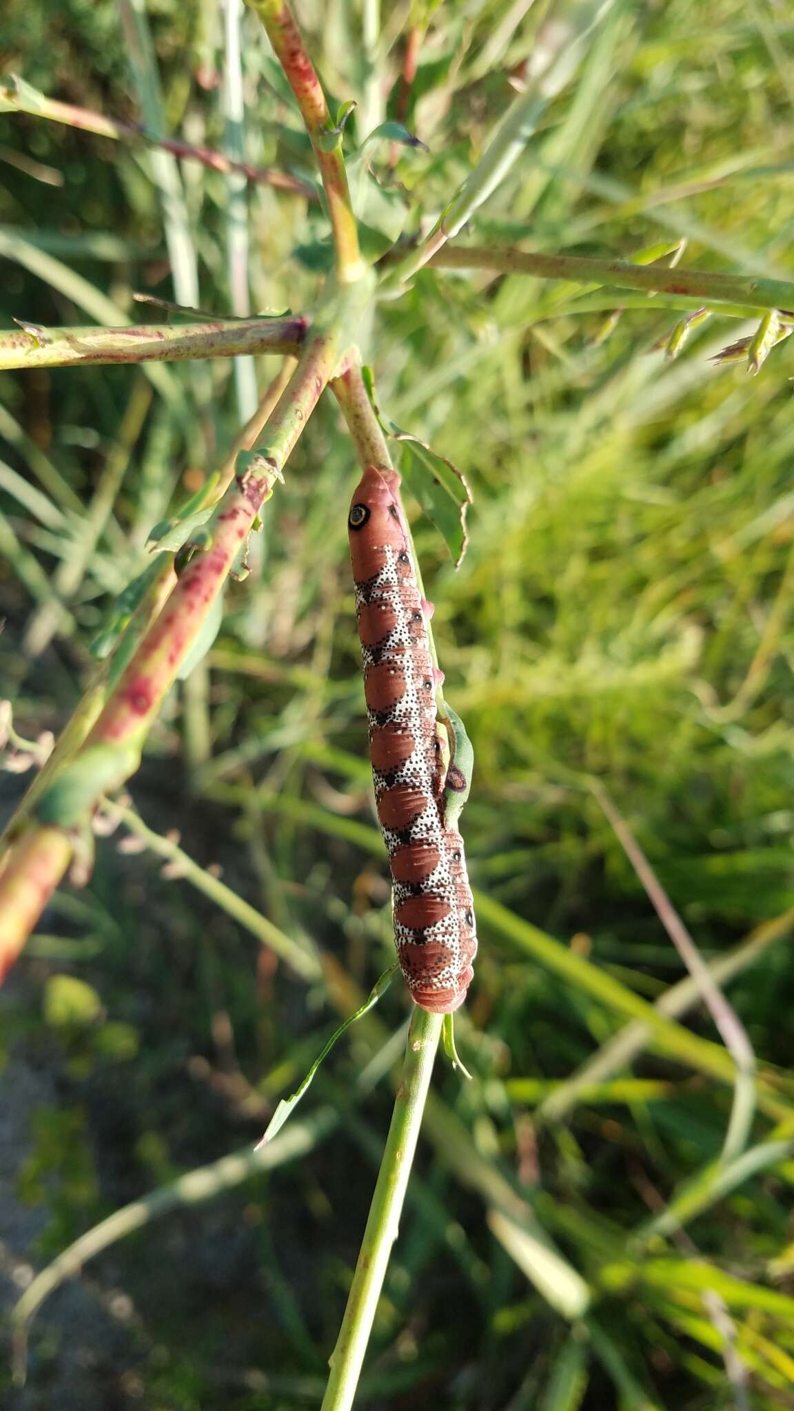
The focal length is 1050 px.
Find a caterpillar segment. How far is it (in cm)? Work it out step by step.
Location: (407, 754)
Opposite edges: (369, 466), (445, 1012)
Size in the image = sqrt((445 - 369)^2 + (1012 - 466)^2) = 551 px
True size ≈ 7.3 cm
Distance = focal length * true size / size in the image = 1050 * 7.3 / 551 = 13.9 cm
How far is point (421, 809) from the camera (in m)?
0.139
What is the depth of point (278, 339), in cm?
12.9
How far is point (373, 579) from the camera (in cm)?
14.5
